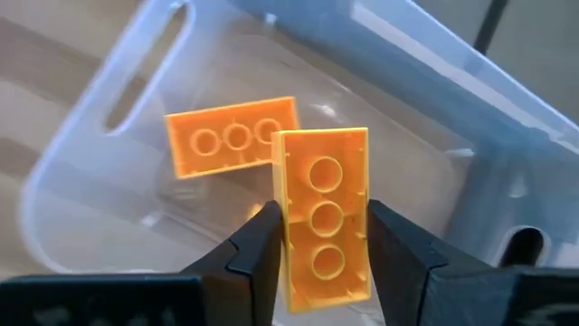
1. Is it correct to say that the orange block at (220,136) sits nearer to the camera than the yellow-orange block at (318,157)?
no
2. Would it be correct to say the yellow-orange block at (318,157) sits farther from the lens than the orange block at (220,136)?
no
3. In a pixel editor, which arrow, right or left, would you hold to drag a marker placed on the orange block at (220,136) over to the yellow-orange block at (318,157)?
right
4. If the two objects switched spots, which would shift left in the camera's view, the yellow-orange block at (318,157) or the orange block at (220,136)?
the yellow-orange block
